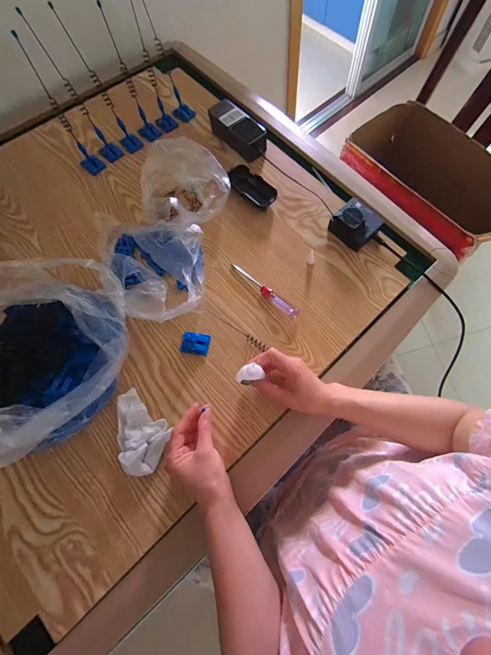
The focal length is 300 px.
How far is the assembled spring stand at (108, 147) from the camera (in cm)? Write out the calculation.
Opposite edges: (15, 8), (122, 157)
True size ≈ 32.3 cm
Apparent size = √((122 − 15)² + (157 − 8)²) = 183 px
Distance = focal length × true size ÷ apparent size = 300 × 32.3 ÷ 183 = 53.0 cm
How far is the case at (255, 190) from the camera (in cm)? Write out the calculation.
Opposite edges: (229, 170), (273, 202)
True size ≈ 10.9 cm
Apparent size = √((273 − 229)² + (202 − 170)²) = 54 px
Distance = focal length × true size ÷ apparent size = 300 × 10.9 ÷ 54 = 60.6 cm
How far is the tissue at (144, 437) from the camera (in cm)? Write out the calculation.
Opposite edges: (134, 388), (135, 476)
True size ≈ 12.9 cm
Apparent size = √((135 − 134)² + (476 − 388)²) = 88 px
Distance = focal length × true size ÷ apparent size = 300 × 12.9 ÷ 88 = 44.0 cm
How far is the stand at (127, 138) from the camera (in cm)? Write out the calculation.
Opposite edges: (47, 2), (142, 149)
True size ≈ 31.4 cm
Apparent size = √((142 − 47)² + (149 − 2)²) = 175 px
Distance = focal length × true size ÷ apparent size = 300 × 31.4 ÷ 175 = 53.8 cm
